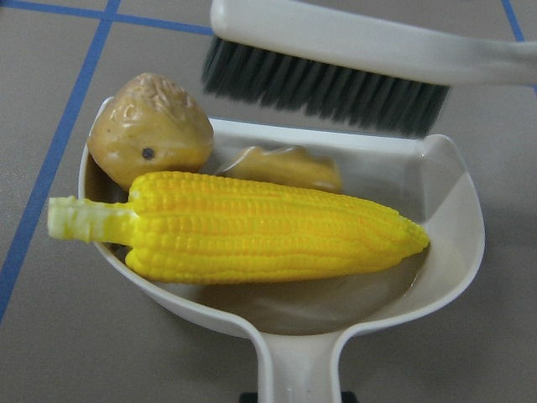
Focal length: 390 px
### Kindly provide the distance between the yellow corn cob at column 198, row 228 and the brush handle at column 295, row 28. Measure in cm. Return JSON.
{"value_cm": 9.0}

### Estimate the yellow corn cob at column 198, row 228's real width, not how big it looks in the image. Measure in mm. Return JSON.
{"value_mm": 48}

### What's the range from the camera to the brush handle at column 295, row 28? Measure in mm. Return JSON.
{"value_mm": 153}

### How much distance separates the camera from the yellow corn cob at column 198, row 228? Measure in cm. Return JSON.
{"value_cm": 16.6}

